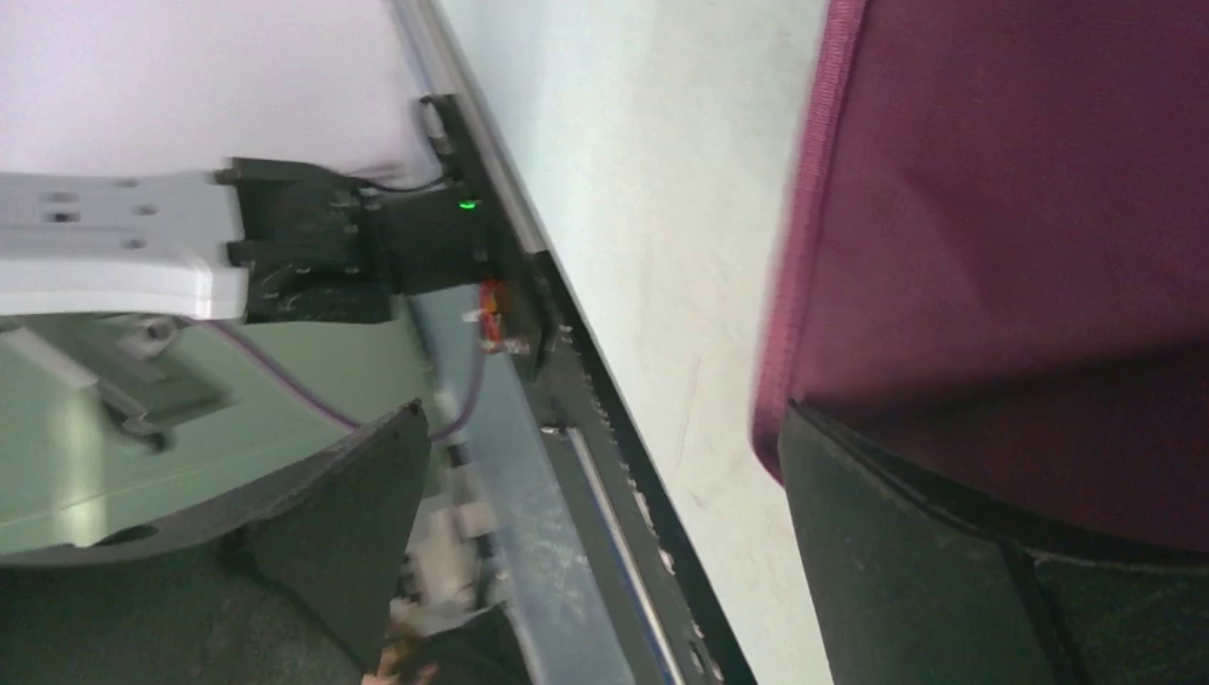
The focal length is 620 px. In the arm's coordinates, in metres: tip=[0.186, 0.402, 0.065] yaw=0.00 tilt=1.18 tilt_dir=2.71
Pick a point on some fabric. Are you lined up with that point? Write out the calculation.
Fabric: at (988, 324)
Where the gripper would land if lowered straight down: (761, 371)
Gap right in the picture ≈ 0.056 m
Gap up in the picture ≈ 0.040 m
Picture right, in the arm's axes = (cos(yaw), sin(yaw)) = (cos(0.00), sin(0.00)) = (1.000, 0.000)
Picture up, in the arm's axes = (-sin(yaw), cos(yaw)) = (0.000, 1.000)
Move = gap right × picture right + gap up × picture up = 0.056 × (1.000, 0.000) + 0.040 × (0.000, 1.000) = (0.056, 0.040) m
Goal = tip + move = (0.186, 0.402) + (0.056, 0.040) = (0.242, 0.442) m
Distance to move = √(0.056² + 0.040²) = 0.069 m
Lined up (within 0.02 m)? 0.069 ≥ 0.02, so no
